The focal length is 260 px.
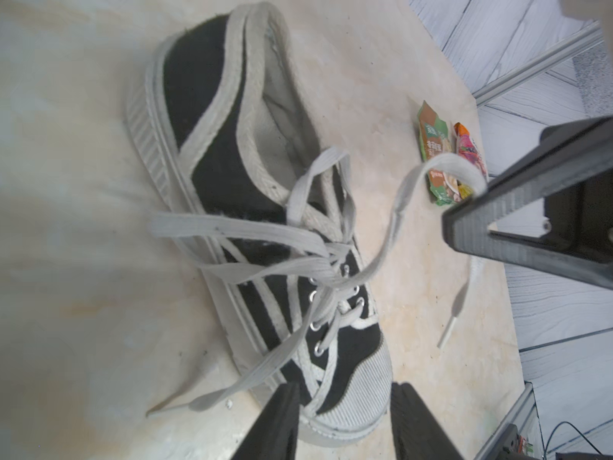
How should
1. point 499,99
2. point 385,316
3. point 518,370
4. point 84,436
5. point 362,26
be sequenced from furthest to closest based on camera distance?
point 499,99 > point 518,370 > point 362,26 > point 385,316 > point 84,436

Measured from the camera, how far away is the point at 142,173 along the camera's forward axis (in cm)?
14.7

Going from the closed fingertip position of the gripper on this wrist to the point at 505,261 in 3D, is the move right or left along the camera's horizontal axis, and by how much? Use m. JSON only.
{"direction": "right", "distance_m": 0.073}

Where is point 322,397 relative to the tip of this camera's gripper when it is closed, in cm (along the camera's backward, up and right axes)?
(-4.9, -3.3, -0.3)

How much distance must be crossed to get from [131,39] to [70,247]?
0.109 meters

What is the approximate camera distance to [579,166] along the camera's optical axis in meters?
0.081

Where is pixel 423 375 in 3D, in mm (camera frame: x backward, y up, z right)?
(-270, -154, 133)

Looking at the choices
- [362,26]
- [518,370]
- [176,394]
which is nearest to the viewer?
[176,394]

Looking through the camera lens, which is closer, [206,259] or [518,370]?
[206,259]

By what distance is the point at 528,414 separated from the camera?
44.5 centimetres

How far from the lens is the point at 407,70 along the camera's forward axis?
1.313 feet

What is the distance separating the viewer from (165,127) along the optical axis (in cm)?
12.3

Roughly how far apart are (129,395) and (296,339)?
0.078 m

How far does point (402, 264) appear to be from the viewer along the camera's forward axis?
28.5 centimetres

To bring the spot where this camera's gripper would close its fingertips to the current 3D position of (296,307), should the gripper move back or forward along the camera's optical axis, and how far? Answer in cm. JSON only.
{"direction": "forward", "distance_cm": 4.1}

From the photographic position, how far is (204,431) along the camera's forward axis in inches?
5.39

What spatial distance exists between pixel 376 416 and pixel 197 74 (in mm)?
205

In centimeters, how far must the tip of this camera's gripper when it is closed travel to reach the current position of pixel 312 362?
5.0

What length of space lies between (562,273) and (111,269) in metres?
0.197

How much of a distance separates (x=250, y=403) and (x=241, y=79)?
0.159 m

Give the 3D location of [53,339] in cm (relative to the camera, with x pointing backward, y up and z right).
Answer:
(-11.5, -4.1, -10.0)

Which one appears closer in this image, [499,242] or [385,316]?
[499,242]

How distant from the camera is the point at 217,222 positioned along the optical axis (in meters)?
0.101

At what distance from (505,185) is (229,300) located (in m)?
0.136

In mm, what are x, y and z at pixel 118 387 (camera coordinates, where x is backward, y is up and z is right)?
(-123, -66, -82)

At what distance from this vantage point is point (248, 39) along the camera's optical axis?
0.110m

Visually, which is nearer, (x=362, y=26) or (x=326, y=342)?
(x=326, y=342)
